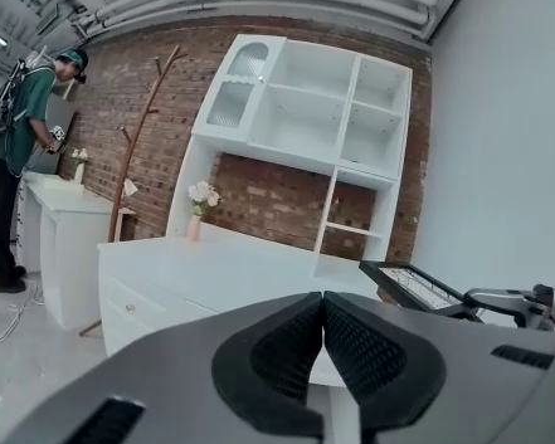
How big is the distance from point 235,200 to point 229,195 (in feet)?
0.164

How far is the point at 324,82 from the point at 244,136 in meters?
0.589

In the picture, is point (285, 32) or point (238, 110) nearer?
point (238, 110)

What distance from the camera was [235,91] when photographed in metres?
0.794

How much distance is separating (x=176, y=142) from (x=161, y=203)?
1.328ft

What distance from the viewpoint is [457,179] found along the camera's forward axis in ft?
2.062

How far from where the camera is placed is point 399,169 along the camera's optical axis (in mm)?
669

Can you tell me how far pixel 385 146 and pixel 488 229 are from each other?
2.048 ft

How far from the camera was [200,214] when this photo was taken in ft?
3.089

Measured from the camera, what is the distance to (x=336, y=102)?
28.80 inches

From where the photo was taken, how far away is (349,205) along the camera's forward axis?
38.98 inches

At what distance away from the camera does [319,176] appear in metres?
1.052

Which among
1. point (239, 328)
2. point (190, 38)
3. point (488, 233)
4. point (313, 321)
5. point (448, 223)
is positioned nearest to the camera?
point (239, 328)

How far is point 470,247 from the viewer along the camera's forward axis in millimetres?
519

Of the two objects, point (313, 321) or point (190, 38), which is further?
point (190, 38)

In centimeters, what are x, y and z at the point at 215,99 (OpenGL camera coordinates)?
(-31.7, 56.6, -81.1)

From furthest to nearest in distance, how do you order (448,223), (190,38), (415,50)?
(190,38) > (415,50) > (448,223)

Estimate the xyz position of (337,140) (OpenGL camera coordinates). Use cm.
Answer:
(24.3, 34.0, -71.8)

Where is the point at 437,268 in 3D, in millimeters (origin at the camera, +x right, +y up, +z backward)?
(731, -245, -701)

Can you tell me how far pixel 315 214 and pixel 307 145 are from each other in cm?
38.8

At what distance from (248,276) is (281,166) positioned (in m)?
0.622

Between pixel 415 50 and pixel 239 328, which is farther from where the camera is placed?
pixel 415 50

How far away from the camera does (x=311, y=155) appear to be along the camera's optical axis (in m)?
0.741
